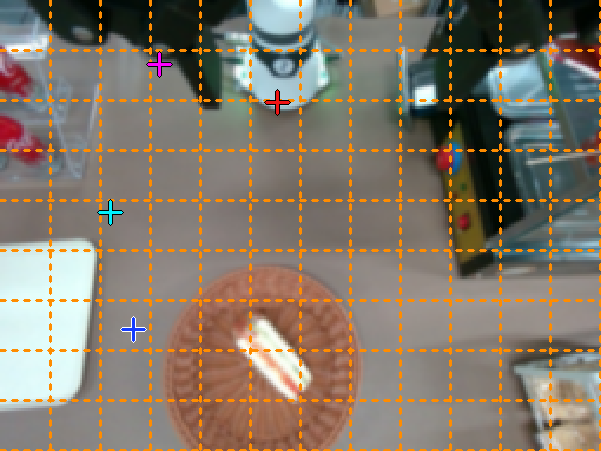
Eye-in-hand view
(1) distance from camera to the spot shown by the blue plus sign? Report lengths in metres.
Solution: 0.602 meters.
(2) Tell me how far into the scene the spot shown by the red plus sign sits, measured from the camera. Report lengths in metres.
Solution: 0.723 meters.
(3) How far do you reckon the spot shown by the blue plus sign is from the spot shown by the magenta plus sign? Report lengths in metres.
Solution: 0.561 meters.
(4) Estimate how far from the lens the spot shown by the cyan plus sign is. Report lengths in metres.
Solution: 0.675 meters.
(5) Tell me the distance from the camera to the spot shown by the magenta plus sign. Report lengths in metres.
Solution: 0.798 meters.
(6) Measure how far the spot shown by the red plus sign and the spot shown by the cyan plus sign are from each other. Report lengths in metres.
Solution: 0.382 meters.
